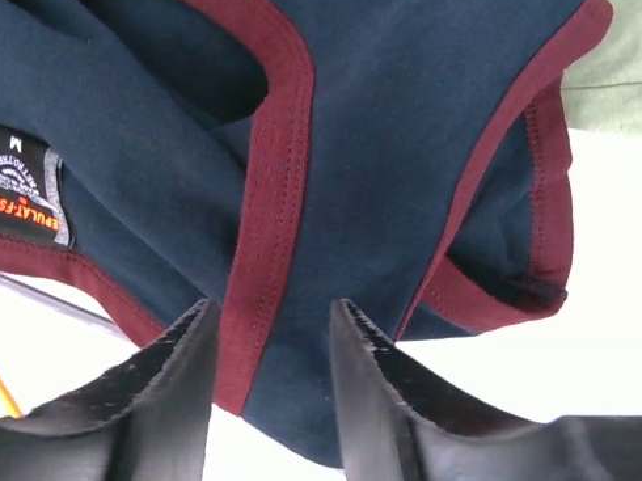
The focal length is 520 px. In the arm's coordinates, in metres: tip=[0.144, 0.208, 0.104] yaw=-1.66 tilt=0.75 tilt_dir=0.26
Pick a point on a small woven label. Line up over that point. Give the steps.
Small woven label: at (22, 181)
Going straight down, the gripper lands at: (282, 299)
Error right in the image ≈ -0.101 m
Error up in the image ≈ 0.033 m
Image right, in the arm's axes = (cos(yaw), sin(yaw)) = (cos(-1.66), sin(-1.66)) = (-0.089, -0.996)
Image up, in the arm's axes = (-sin(yaw), cos(yaw)) = (0.996, -0.089)
Move = error right * image right + error up * image up = -0.101 * (-0.089, -0.996) + 0.033 * (0.996, -0.089) = (0.042, 0.098) m
New position = tip + move = (0.144, 0.208) + (0.042, 0.098) = (0.186, 0.306) m
Length of the move = sqrt(0.042^2 + 0.098^2) = 0.107 m
Lined up before the move (within 0.02 m)? 0.107 >= 0.02, so no
